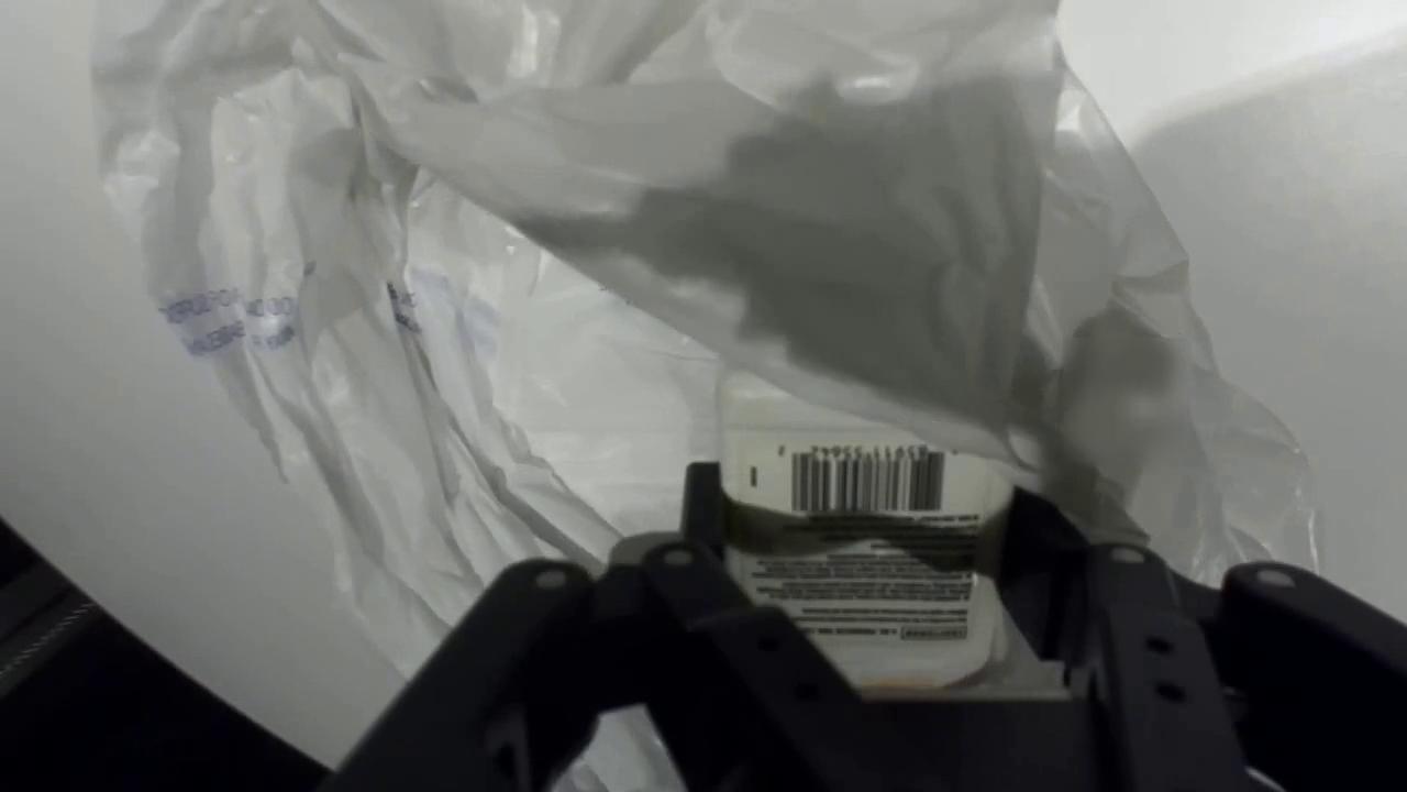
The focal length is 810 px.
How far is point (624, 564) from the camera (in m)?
0.128
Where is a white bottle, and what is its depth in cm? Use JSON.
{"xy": [866, 526], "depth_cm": 14.6}
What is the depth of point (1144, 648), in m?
0.095
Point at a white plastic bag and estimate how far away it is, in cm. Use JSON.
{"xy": [828, 188], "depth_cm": 15.3}
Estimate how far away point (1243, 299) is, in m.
0.233
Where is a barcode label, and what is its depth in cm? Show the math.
Pixel: (848, 480)
Opposite edges: (791, 480), (942, 480)
Span in pixels = 942 - 791 = 151 px
Actual span: about 2.6 cm
Distance = focal length * actual span / span in pixels = 810 * 2.6 / 151 = 13.9 cm
